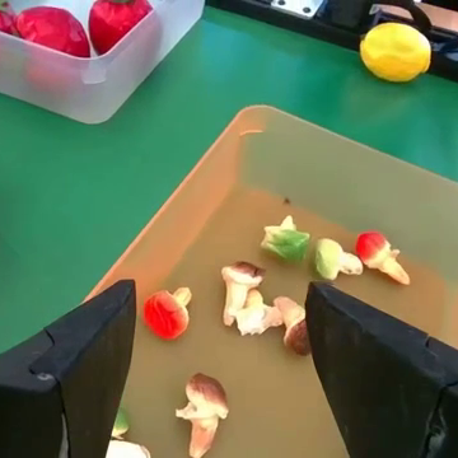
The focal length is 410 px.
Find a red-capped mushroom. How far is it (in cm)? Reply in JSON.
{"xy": [375, 253], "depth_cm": 27.0}
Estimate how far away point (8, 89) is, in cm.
36.9
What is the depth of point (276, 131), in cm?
28.9
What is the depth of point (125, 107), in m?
0.377
